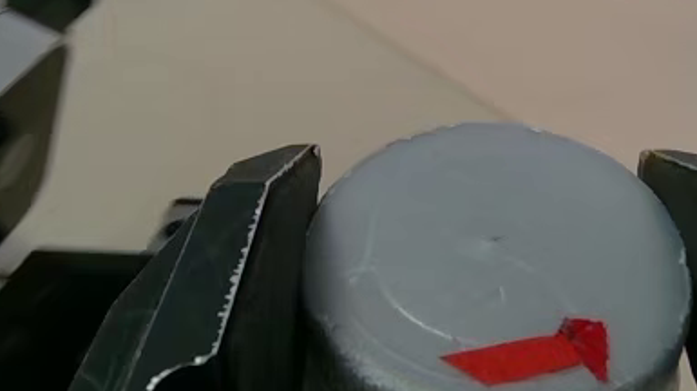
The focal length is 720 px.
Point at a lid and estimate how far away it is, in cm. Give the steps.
Pixel: (495, 276)
Endpoints: (305, 264), (684, 348)
Apparent size = √((684 - 305)² + (348 - 264)²) = 388 px
Actual size ≈ 4.2 cm
Depth = focal length · actual size / apparent size = 720 · 4.2 / 388 = 7.8 cm
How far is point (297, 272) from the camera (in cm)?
8.2
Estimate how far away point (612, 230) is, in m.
0.084
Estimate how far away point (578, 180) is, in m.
0.091
